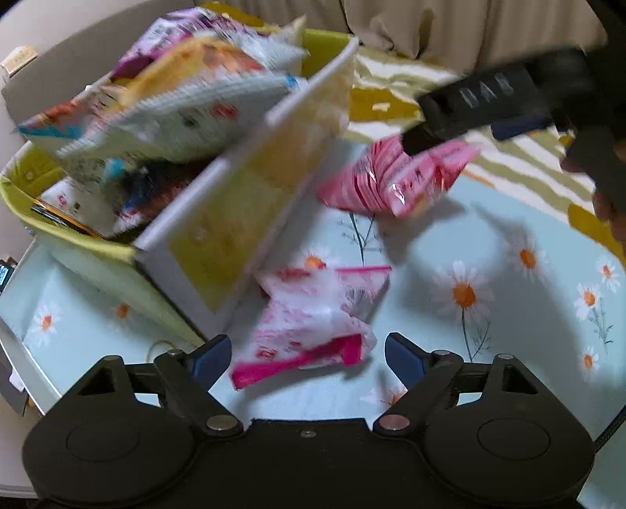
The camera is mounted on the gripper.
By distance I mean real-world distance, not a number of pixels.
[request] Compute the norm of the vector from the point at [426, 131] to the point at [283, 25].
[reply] 151.2 centimeters
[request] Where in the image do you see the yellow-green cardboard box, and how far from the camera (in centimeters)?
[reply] [239, 223], 16.2 centimeters
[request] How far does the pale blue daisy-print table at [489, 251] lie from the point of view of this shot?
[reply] 23.2 centimeters
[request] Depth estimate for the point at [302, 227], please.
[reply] 25.4 centimeters
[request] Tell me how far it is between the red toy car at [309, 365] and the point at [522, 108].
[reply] not in view
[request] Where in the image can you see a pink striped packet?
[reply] [395, 180]
